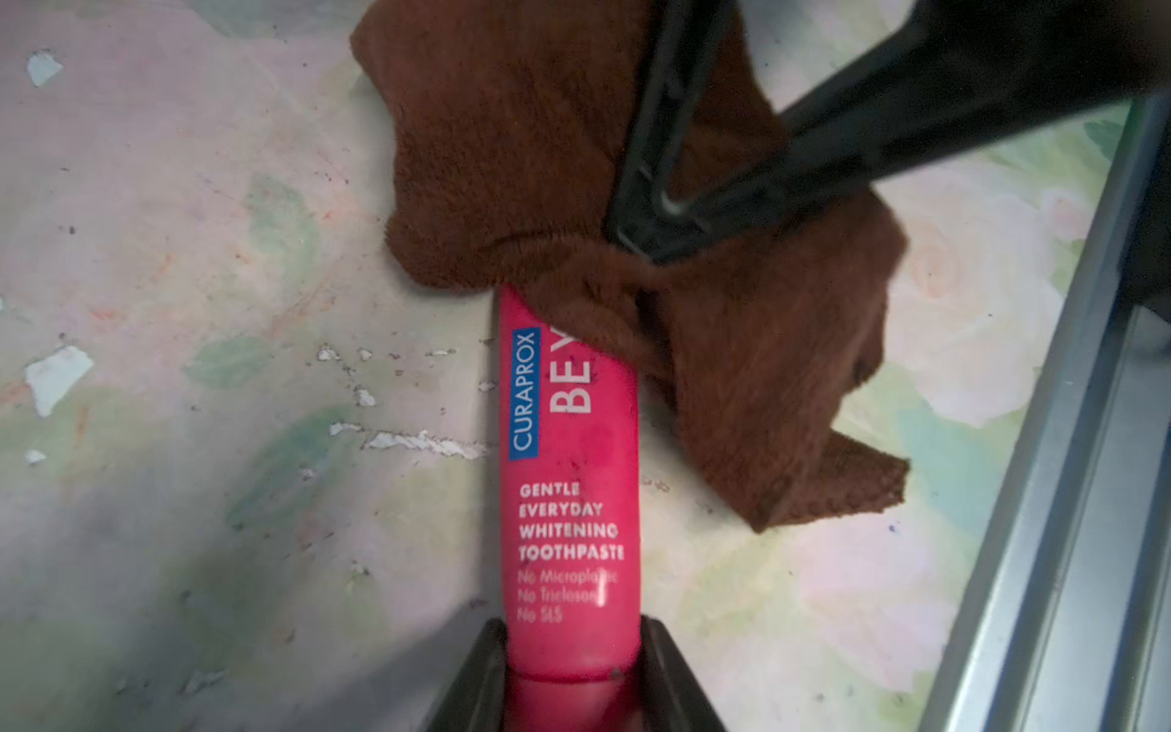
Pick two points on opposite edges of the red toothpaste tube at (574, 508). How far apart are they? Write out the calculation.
Real span ~ 3.0 cm
Endpoints: (501, 510), (637, 508)
Apparent span = sqrt((637 - 501)**2 + (510 - 508)**2) = 136 px
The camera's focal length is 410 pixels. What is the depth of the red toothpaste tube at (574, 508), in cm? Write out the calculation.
Distance from the camera = focal length * real span / apparent span = 410 * 3.0 / 136 = 9.0 cm
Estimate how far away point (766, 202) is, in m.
0.080
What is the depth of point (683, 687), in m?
0.069
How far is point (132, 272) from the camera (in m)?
0.107
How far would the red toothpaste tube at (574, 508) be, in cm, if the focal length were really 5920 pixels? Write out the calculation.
Distance from the camera = focal length * real span / apparent span = 5920 * 3.0 / 136 = 130.6 cm
